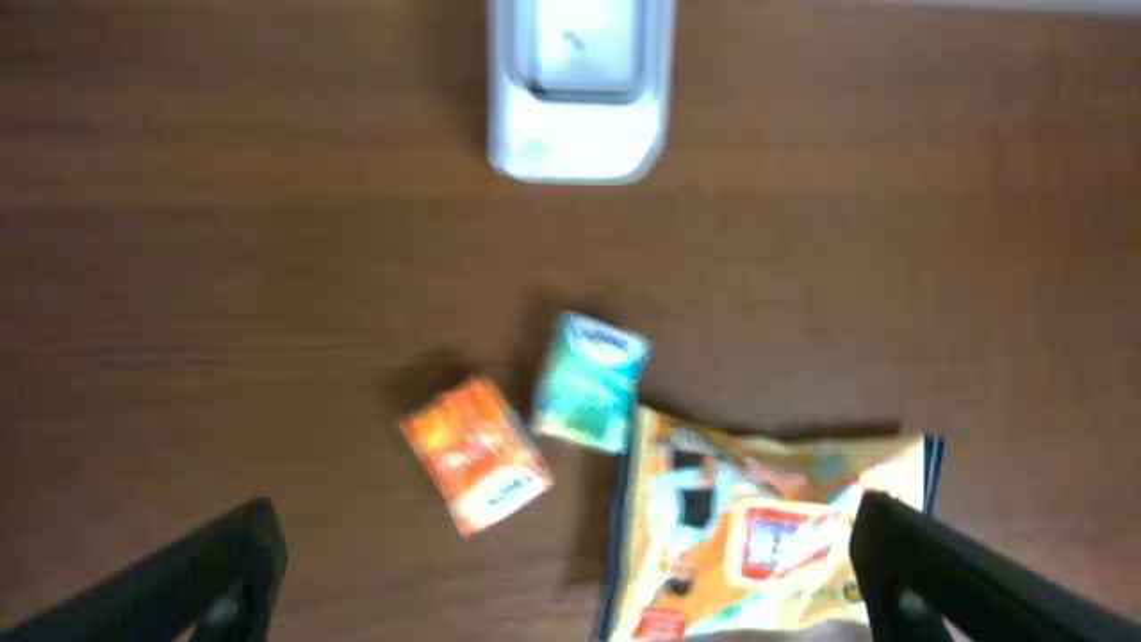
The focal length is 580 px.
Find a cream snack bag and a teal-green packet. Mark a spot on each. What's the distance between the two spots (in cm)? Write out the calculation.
Cream snack bag: pixel (735, 505), depth ≈ 32.4 cm
Teal-green packet: pixel (599, 355), depth ≈ 33.3 cm
Gap across the image ≈ 11.3 cm
Depth gap = 33.3 − 32.4 = 0.9 cm
Distance = √(gap across the image² + depth gap²) = √(11.3² + 0.9²) = 11.3 cm
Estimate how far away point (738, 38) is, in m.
0.40
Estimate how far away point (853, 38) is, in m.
0.41
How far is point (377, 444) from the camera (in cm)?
33.9
